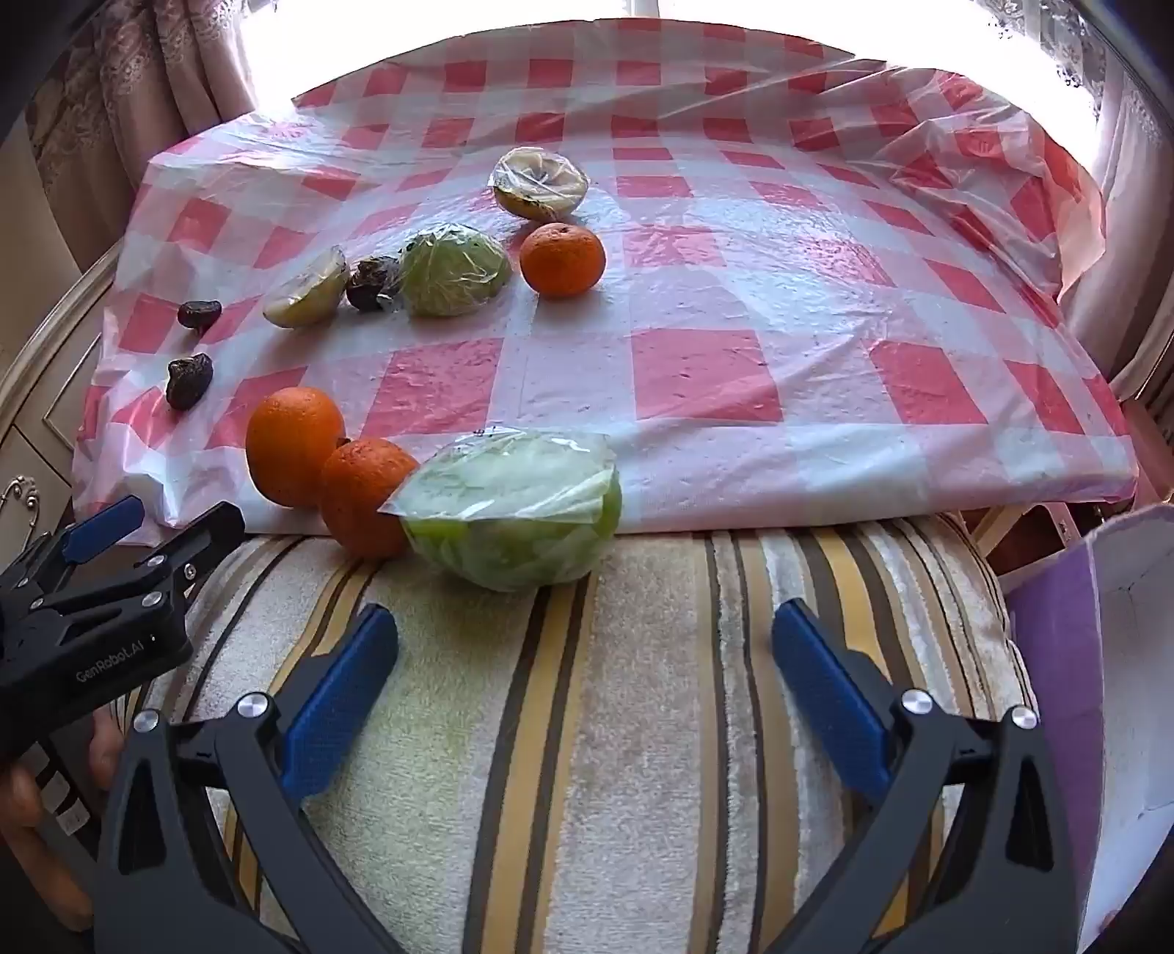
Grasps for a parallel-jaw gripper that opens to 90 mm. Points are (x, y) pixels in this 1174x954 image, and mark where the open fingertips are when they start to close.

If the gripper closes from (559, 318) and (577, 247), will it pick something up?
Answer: Yes

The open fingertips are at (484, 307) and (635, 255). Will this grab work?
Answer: Yes

